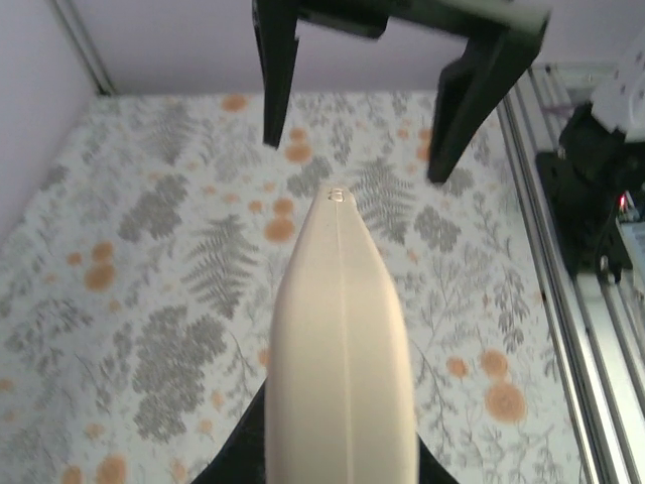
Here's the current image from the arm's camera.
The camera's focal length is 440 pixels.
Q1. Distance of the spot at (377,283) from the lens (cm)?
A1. about 7.6 cm

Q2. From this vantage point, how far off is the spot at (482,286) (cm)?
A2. about 51.5 cm

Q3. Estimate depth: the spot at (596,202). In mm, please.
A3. about 506 mm

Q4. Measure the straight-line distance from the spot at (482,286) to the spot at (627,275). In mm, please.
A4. about 166 mm

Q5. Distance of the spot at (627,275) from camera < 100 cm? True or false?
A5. true

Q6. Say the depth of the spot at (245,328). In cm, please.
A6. about 50.2 cm

